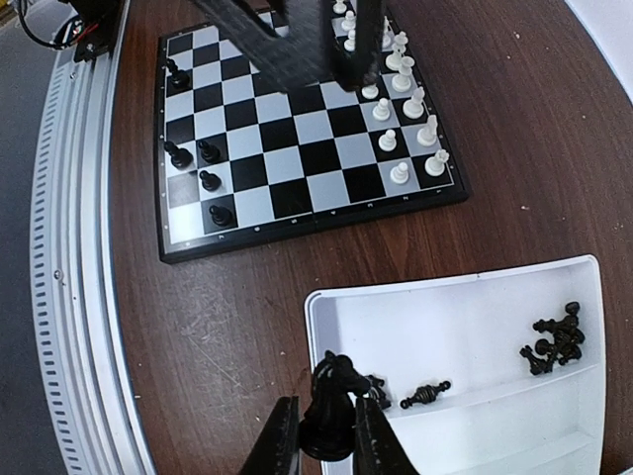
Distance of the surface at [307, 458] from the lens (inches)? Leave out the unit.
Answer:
9.8
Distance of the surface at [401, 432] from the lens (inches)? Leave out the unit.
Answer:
9.8
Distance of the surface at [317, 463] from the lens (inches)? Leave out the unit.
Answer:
9.7
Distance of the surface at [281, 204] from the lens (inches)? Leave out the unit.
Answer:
11.0
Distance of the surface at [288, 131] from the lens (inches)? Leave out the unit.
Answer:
11.6
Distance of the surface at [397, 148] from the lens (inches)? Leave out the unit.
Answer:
11.4
